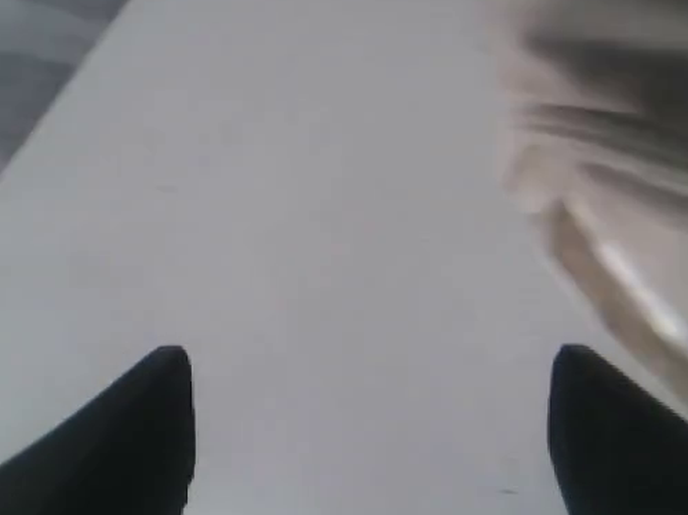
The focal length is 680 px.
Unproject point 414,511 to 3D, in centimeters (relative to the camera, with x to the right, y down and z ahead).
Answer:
(3.9, 14.1, 39.0)

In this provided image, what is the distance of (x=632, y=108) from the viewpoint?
28.2 centimetres

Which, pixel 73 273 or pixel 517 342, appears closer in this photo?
pixel 517 342

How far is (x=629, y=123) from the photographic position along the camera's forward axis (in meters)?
0.285

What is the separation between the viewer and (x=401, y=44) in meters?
0.385

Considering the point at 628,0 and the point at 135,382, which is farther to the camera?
the point at 628,0

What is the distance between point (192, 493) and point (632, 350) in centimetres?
31.3

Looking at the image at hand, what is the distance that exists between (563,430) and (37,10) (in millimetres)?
631

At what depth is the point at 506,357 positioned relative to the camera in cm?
35.7

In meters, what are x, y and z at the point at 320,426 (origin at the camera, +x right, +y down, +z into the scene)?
(-0.014, 0.103, 0.424)

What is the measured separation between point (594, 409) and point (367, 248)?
0.306m

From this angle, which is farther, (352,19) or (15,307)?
(15,307)

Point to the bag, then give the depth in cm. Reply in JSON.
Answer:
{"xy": [654, 120], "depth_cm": 27.7}

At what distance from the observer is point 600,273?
32.9 centimetres

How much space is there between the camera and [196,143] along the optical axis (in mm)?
478

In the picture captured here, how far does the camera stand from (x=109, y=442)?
0.288ft

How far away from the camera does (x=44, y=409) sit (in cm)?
57.9

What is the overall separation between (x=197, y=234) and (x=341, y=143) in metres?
0.133
